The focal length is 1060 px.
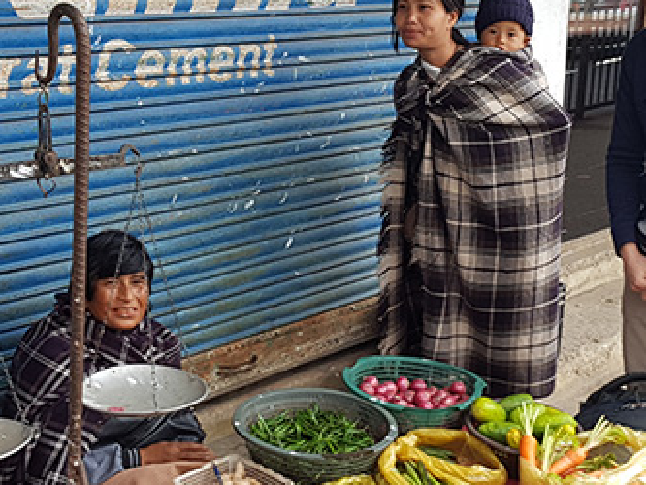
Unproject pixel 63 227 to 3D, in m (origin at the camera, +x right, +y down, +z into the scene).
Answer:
(-0.96, -0.05, 3.96)

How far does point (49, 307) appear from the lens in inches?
157

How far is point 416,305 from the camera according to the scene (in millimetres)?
4400

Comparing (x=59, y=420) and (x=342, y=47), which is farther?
(x=342, y=47)

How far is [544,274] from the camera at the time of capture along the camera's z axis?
4132 millimetres

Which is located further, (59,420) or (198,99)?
(198,99)

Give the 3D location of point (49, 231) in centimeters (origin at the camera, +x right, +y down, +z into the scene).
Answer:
(-100, -4, 393)

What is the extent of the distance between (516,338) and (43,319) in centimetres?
180

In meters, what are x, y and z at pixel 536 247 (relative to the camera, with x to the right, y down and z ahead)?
(0.83, 0.02, 4.07)

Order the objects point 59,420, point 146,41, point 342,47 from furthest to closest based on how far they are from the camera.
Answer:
point 342,47 → point 146,41 → point 59,420

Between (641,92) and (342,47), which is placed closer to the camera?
(641,92)

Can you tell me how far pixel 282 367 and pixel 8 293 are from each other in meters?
1.50

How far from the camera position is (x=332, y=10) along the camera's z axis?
15.8 feet

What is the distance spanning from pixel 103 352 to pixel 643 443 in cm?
174

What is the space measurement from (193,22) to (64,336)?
4.71ft

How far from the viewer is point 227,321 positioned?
183 inches

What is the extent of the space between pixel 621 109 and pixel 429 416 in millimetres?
1279

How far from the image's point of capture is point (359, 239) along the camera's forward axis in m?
5.21

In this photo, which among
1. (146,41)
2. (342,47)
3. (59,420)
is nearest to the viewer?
(59,420)

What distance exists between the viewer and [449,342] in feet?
14.0

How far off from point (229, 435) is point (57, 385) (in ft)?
4.17

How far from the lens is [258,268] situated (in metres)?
4.74

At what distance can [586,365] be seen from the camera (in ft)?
18.8
